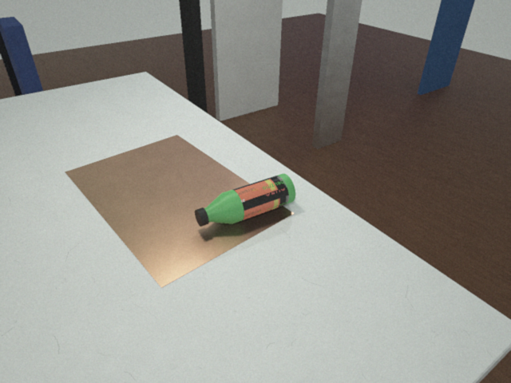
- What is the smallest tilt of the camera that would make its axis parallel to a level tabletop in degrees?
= 35
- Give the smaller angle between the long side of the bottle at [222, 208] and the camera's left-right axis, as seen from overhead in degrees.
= 31
